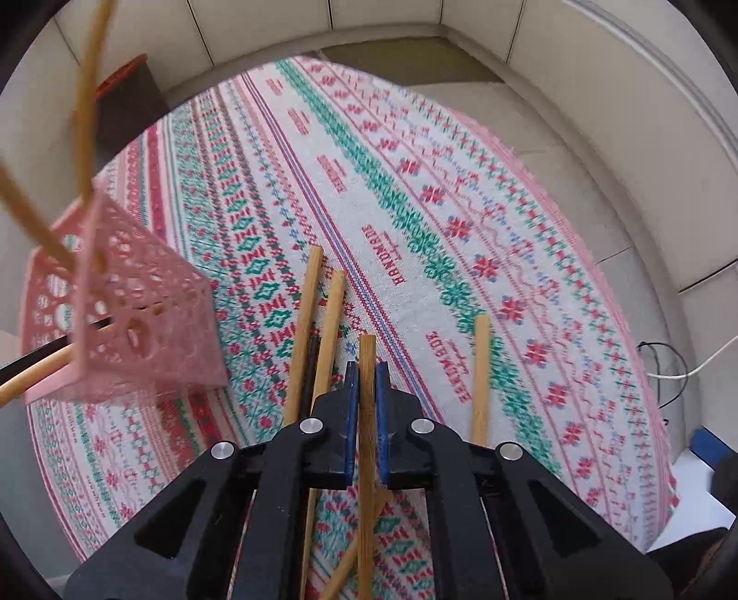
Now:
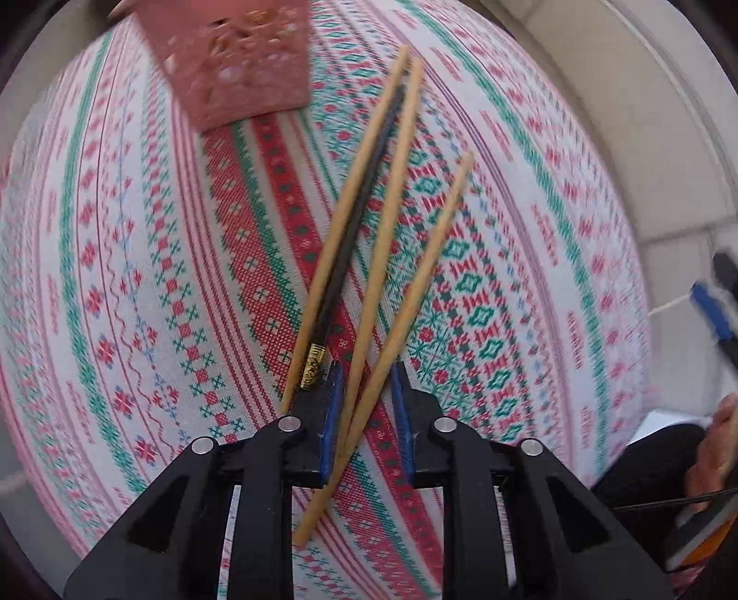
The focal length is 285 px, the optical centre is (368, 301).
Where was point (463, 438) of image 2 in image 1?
on the gripper
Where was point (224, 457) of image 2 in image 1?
on the gripper
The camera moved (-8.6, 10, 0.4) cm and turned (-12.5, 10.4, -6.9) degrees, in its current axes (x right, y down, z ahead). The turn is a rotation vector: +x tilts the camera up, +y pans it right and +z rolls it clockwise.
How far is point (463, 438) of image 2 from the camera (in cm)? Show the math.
Match in image 1: it moves with the camera, so can't triangulate
Estimated depth ≈ 7.0 cm
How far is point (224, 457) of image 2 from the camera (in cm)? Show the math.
Match in image 1: it moves with the camera, so can't triangulate
Estimated depth ≈ 6.2 cm
